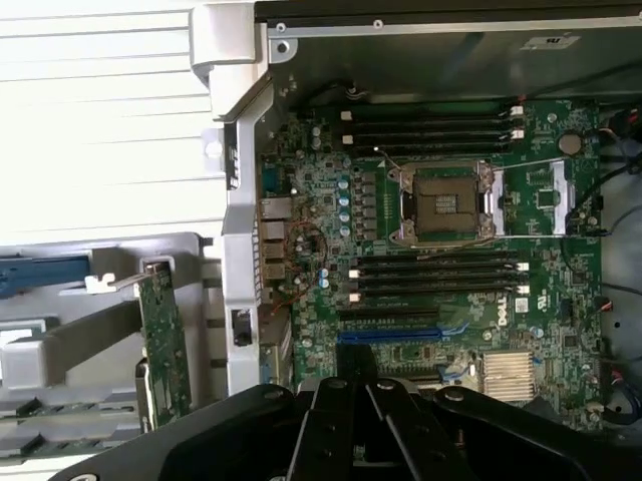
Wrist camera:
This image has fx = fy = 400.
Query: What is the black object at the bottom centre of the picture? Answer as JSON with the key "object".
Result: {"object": "robot gripper"}
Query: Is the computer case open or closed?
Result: The computer case is open, with its insides exposed.
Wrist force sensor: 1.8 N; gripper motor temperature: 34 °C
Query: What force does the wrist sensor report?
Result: 1.8 N
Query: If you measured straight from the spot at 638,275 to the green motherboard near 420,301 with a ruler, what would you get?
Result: ~0.218 m
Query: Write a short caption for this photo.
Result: A robot gripper reaches over the exposed insides of a desktop computer.
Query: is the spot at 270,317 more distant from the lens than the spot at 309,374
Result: no
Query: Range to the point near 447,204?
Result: ~0.357 m
